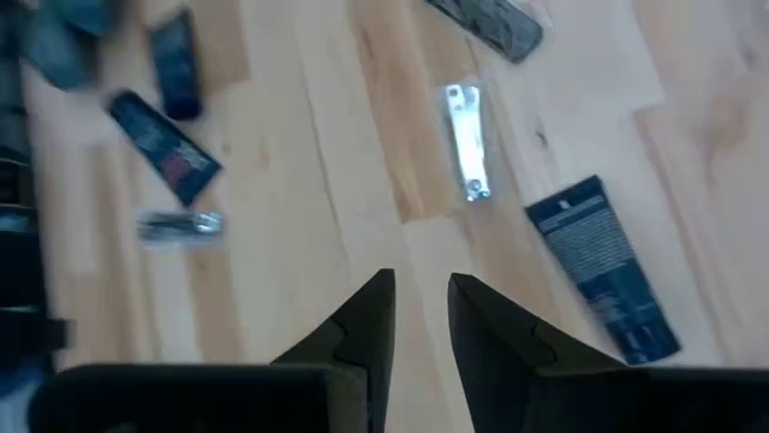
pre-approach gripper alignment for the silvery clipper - Right 42 mm, then up 14 mm
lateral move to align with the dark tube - Right 106 mm
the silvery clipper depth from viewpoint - 255 mm
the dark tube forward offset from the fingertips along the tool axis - 93 mm
